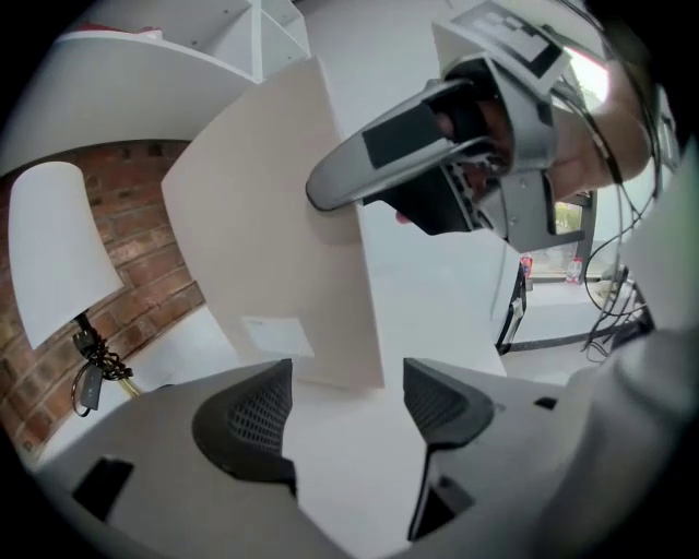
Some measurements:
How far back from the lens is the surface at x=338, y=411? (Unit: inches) 6.9 inches or so.
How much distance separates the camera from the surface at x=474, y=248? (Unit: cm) 65.8 centimeters.
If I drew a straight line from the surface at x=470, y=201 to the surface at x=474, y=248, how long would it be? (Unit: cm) ~71.9 centimeters
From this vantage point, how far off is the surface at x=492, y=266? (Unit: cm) Depth: 67.8 centimeters.
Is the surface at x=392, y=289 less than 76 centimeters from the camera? yes
